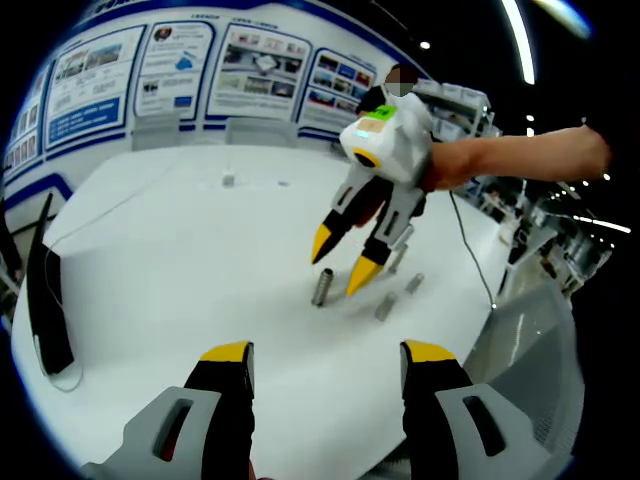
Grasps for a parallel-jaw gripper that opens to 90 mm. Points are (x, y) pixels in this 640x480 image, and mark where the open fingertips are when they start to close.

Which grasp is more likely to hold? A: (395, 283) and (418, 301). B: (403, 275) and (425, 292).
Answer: B

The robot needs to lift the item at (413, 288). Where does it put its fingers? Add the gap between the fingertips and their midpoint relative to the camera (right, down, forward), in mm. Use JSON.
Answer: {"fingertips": [[406, 277], [422, 290]], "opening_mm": 38, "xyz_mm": [162, 68, 347]}

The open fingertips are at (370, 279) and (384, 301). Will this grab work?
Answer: No

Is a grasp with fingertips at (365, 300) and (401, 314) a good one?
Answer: Yes

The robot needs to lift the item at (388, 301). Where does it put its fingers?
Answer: [[373, 301], [395, 315]]

